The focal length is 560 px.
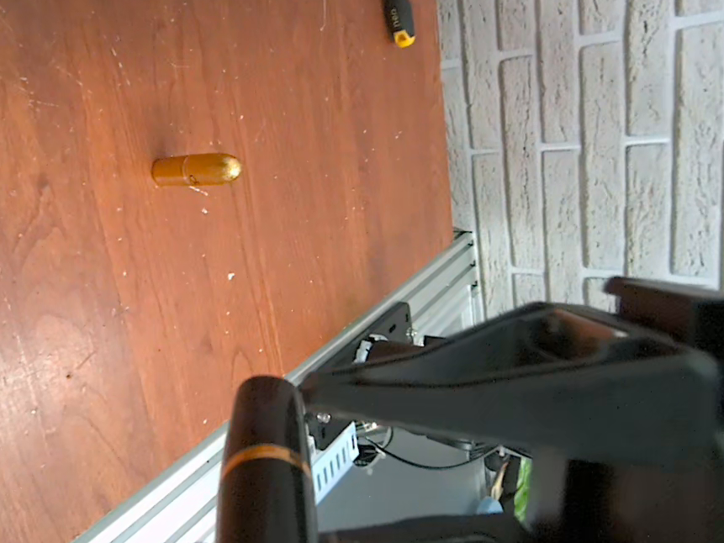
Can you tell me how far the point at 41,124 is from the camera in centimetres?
29.6

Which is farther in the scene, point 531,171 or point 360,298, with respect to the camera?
point 531,171

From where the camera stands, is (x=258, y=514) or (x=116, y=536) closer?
(x=258, y=514)

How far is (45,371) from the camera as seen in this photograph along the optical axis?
1.025 ft

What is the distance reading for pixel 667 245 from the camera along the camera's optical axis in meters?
0.725

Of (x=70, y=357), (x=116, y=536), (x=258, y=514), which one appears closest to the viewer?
(x=258, y=514)

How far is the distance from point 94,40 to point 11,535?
0.277 metres

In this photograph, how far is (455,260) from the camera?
79.7 centimetres

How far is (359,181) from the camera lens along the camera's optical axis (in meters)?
0.586

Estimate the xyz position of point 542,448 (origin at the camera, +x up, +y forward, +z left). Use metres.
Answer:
(-0.037, 0.139, -0.039)

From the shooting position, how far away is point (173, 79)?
0.374 metres

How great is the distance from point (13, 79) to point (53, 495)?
0.230 meters

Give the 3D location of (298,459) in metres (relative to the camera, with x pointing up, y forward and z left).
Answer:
(-0.031, 0.100, 0.012)

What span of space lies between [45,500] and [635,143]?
26.89 inches

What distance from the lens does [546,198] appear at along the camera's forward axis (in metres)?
0.779

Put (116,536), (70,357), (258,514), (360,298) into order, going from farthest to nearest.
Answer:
(360,298)
(116,536)
(70,357)
(258,514)

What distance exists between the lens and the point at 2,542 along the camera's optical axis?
299 mm

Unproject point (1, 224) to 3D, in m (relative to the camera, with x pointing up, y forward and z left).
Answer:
(0.024, 0.282, 0.198)

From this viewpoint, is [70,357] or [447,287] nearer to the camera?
[70,357]

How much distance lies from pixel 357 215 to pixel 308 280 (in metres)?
0.100

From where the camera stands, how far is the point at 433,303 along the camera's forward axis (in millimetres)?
743

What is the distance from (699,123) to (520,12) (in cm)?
22.8

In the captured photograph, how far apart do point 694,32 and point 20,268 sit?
26.73 inches
